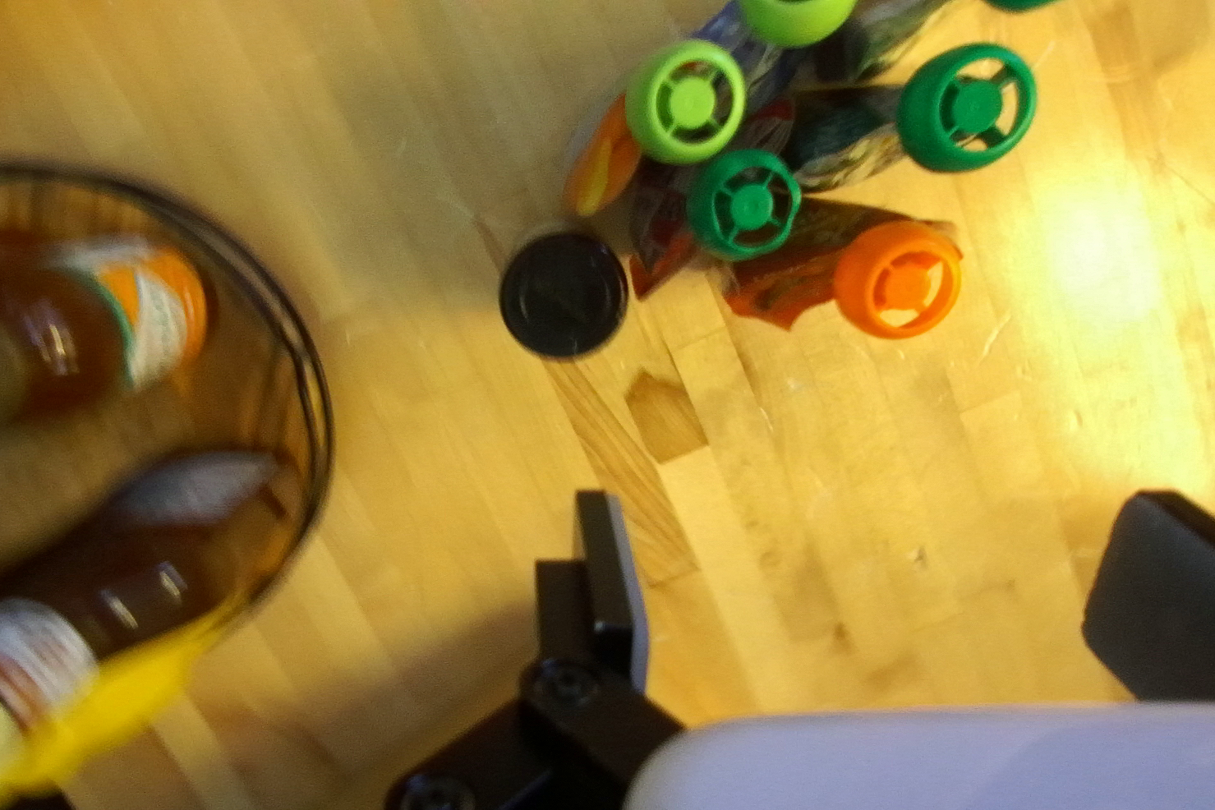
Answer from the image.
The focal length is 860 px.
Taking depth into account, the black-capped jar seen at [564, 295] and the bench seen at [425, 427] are 15 centimetres apart.
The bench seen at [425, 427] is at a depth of 42 centimetres.
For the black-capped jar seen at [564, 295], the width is 4 centimetres.
